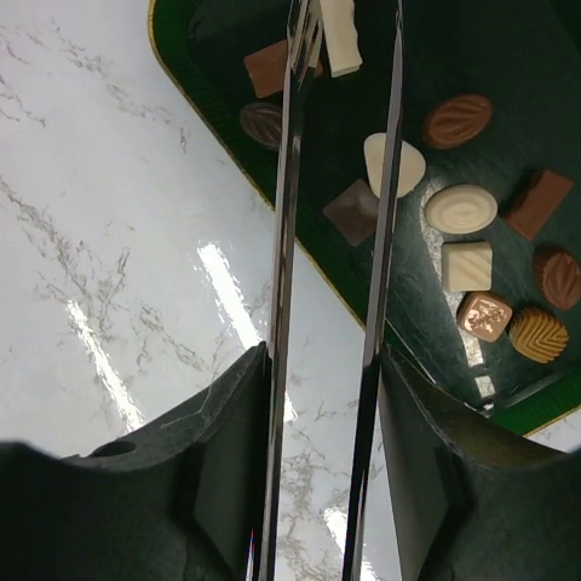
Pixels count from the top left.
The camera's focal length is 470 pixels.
Q1. Hooking the dark green tray at pixel (577,114) and towing it rightward across the picture would take it which way, away from the centre or toward the centre?
A1. Away from the centre.

Q2. Which way, left or right, should the robot turn its wrist to bring the dark green tray at pixel (577,114) to the middle of the picture?
A2. Right.

